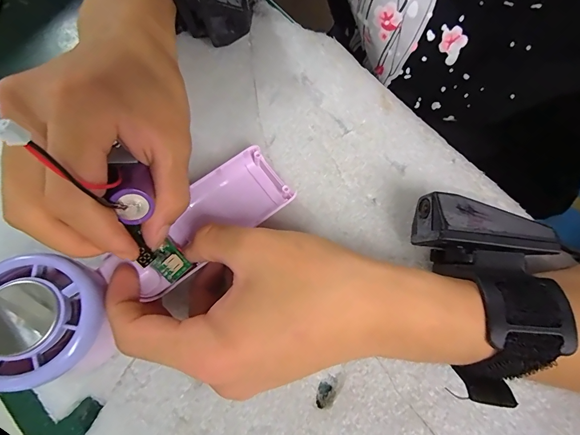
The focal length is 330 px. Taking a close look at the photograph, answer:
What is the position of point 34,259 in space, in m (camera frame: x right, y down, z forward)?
(-0.114, 0.019, 0.152)

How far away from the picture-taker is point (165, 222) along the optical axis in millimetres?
164

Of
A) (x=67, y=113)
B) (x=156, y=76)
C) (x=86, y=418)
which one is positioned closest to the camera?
(x=67, y=113)

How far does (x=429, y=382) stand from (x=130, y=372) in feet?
0.547

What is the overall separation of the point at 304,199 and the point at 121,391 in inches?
5.90

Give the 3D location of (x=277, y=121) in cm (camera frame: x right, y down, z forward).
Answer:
(-0.8, -6.5, 22.2)

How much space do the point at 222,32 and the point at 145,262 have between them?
15.4cm

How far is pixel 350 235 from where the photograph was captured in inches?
7.99

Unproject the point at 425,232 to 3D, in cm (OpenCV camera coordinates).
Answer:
(7.3, 0.8, 17.4)

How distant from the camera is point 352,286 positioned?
13.4cm

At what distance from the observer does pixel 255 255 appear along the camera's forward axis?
14.4 centimetres

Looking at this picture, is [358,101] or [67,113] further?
[358,101]

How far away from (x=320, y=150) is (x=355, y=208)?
0.045 m

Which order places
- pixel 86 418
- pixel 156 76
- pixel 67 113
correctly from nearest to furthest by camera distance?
pixel 67 113
pixel 156 76
pixel 86 418

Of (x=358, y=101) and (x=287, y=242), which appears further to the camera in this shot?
(x=358, y=101)

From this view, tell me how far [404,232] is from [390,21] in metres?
0.138

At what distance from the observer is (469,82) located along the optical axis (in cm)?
21.7

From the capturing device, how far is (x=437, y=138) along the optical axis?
0.216m

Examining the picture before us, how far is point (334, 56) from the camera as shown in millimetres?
232

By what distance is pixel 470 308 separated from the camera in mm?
133

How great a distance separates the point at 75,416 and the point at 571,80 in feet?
1.094

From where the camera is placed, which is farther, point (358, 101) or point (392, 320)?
point (358, 101)

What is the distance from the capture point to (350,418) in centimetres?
17.8
